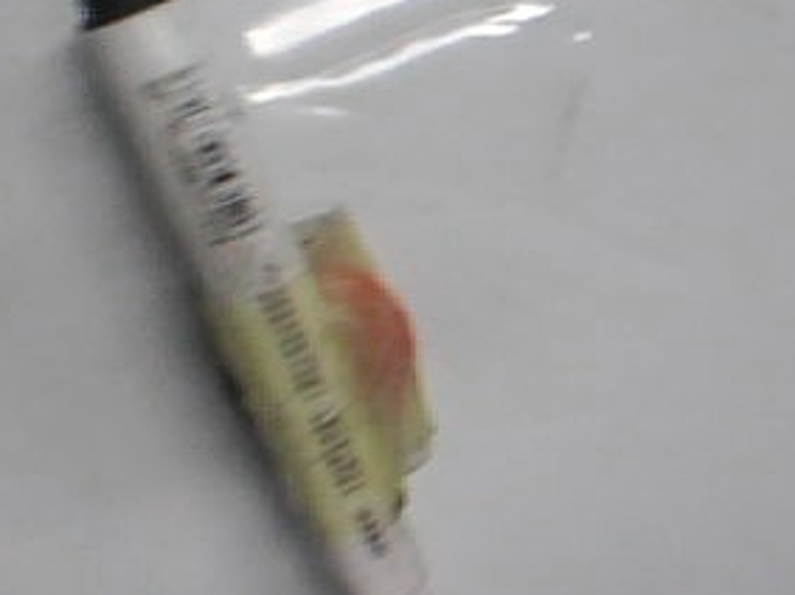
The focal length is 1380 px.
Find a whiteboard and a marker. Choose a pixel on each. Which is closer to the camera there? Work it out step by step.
Whiteboard: pixel (748, 68), depth ≈ 22.3 cm
Marker: pixel (254, 279), depth ≈ 19.3 cm
Depths: 19.3 < 22.3
Answer: marker
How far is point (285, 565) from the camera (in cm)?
23.9
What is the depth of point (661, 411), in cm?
24.0
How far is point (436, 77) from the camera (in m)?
0.217
